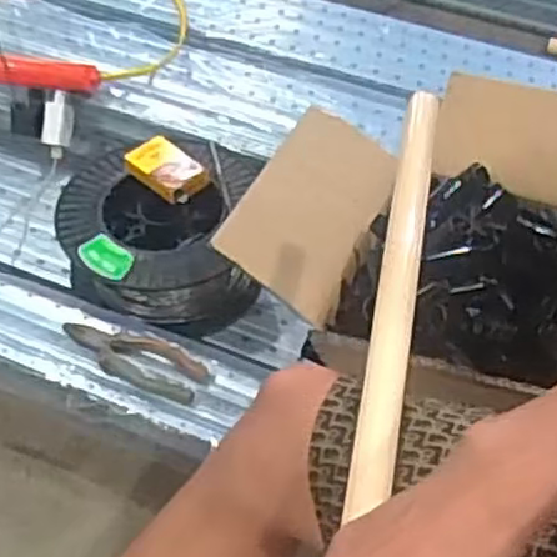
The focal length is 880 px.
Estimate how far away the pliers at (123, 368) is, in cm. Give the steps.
Edges: (61, 326), (210, 382)
Real span across the line of sight ≈ 16.5 cm
Span in pixels = √((210 - 61)² + (382 - 326)²) = 159 px
Distance = focal length · real span / span in pixels = 880 · 16.5 / 159 = 91.3 cm
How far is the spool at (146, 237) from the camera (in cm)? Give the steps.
Edges: (71, 286), (261, 287)
Real span across the line of sight ≈ 22.9 cm
Span in pixels = √((261 - 71)² + (287 - 286)²) = 190 px
Distance = focal length · real span / span in pixels = 880 · 22.9 / 190 = 106.1 cm
